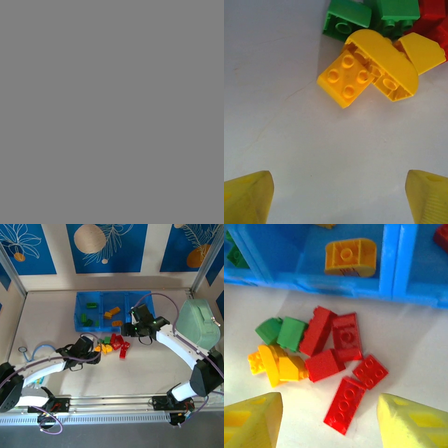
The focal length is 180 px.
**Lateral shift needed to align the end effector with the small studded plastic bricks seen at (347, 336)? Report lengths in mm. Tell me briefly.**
Should be 22 millimetres right.

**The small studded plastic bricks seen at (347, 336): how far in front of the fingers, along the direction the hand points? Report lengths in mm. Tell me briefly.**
Around 136 millimetres forward.

